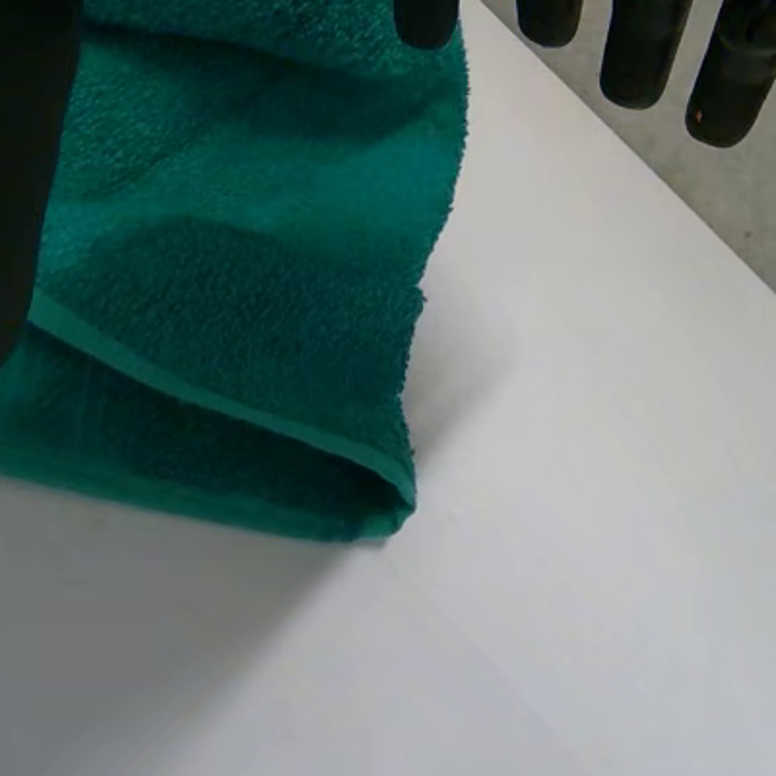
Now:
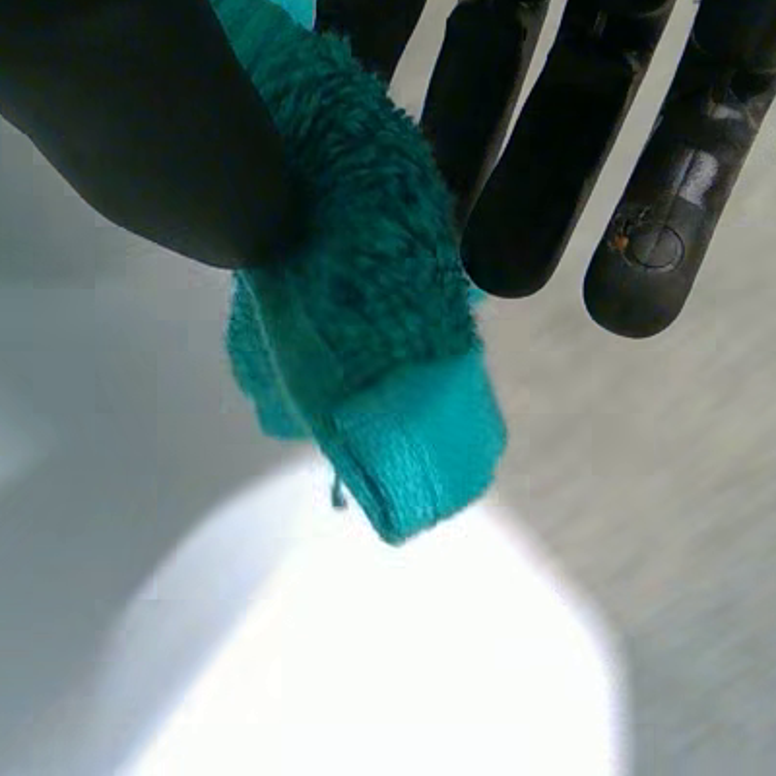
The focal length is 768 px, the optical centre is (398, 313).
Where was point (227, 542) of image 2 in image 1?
[652, 268]
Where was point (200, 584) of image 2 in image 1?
[644, 297]
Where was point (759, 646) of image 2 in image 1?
out of view
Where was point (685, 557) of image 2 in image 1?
out of view
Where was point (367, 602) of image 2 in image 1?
[775, 340]
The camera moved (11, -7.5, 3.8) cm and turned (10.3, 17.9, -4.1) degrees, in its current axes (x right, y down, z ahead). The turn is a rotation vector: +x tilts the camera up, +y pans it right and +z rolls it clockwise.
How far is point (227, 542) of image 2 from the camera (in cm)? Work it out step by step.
Same point in image 1: (652, 268)
Lens distortion: small
Without the rotation = (652, 268) rotated by (-10.3, -17.9, 4.1) degrees = (401, 415)
Parallax in x = 401 - 227 = 174 px
Pixels from centre = 401 - 398 = 3 px
Depth = (focal length · move right - pixels from centre · move ahead) / parallax = (768 · 11 - 3 · 3.8) / 174 = (8448 - 11.4) / 174 = 8436.6 / 174 = 48.5 cm
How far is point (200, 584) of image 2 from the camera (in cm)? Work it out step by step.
Same point in image 1: (644, 297)
Lens distortion: small
Without the rotation = (644, 297) rotated by (-10.3, -17.9, 4.1) degrees = (393, 443)
Parallax in x = 393 - 200 = 193 px
Pixels from centre = 393 - 398 = -5 px
Depth = (focal length · move right - pixels from centre · move ahead) / parallax = (768 · 11 - (-5) · 3.8) / 193 = (8448 - (-19)) / 193 = 8467 / 193 = 43.9 cm
